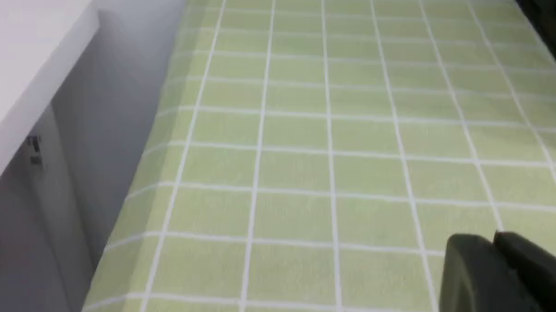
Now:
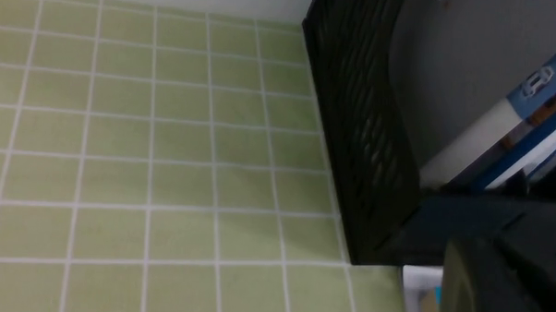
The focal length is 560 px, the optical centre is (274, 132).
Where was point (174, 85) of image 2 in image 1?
[398, 40]
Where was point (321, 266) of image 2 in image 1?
out of view
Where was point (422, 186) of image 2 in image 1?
out of view
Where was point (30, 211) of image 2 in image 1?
[290, 119]
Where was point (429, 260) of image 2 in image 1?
out of view
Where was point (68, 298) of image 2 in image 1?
[337, 177]
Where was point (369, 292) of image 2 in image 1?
out of view
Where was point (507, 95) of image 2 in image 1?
out of view
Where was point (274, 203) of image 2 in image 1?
[525, 120]
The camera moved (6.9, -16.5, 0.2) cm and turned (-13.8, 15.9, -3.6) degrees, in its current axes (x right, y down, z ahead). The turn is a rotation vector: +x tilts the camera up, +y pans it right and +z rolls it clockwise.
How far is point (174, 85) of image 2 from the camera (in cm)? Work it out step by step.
Same point in image 1: (398, 40)
Lens distortion: small
Without the rotation = (398, 40) rotated by (13.8, -15.9, 3.6) degrees = (253, -100)
Shift in y = -100 - 85 = -185 px
Pixels from centre = -100 - 132 = -232 px
Depth = (focal length × move down - pixels from centre × move ahead) / shift = (560 × (-16.5) - (-232) × 0.2) / (-185) = (-9240 - (-46.4)) / (-185) = -9193.6 / (-185) = 49.7 cm
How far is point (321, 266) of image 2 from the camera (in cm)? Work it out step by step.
Same point in image 1: out of view, so can't triangulate
Estimated depth ≈ 42.5 cm
